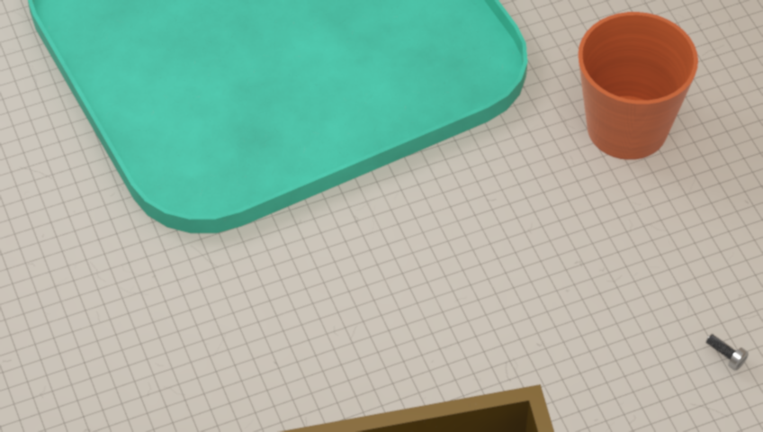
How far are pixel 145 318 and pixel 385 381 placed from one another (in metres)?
0.166

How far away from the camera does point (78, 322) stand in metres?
1.444

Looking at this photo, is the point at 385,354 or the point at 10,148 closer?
the point at 385,354

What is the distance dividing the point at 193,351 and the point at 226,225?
9.9 cm

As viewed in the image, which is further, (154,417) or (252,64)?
(252,64)

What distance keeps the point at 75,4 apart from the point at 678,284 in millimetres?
489

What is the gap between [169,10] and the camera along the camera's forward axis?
5.245 ft

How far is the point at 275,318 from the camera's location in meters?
1.446

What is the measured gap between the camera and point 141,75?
5.128ft

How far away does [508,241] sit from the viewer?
148.3 cm

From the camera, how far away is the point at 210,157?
1.520m

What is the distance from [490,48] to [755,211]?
0.228m

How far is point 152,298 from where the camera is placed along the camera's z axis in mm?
1455

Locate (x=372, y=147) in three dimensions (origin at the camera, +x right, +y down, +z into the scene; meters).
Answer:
(-0.007, -0.048, 1.526)

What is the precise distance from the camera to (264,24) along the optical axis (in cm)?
159.1

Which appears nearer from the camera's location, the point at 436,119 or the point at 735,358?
the point at 735,358

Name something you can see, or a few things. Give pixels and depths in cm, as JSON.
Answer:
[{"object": "bolt", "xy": [728, 352], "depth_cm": 141.9}]

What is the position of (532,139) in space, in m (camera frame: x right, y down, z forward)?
(0.106, -0.054, 1.534)
